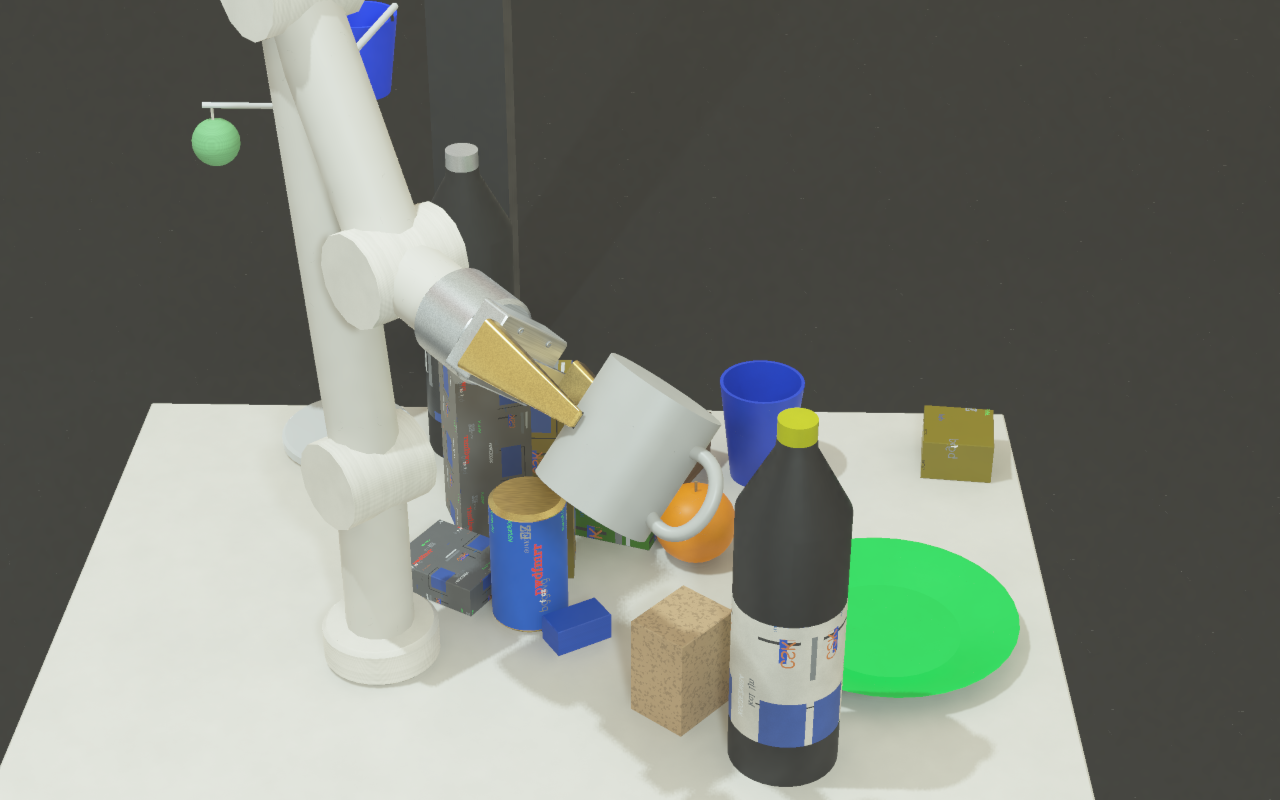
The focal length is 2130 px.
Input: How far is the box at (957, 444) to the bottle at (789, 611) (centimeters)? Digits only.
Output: 49
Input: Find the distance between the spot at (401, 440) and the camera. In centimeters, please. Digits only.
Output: 169
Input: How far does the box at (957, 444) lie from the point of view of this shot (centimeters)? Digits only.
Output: 201
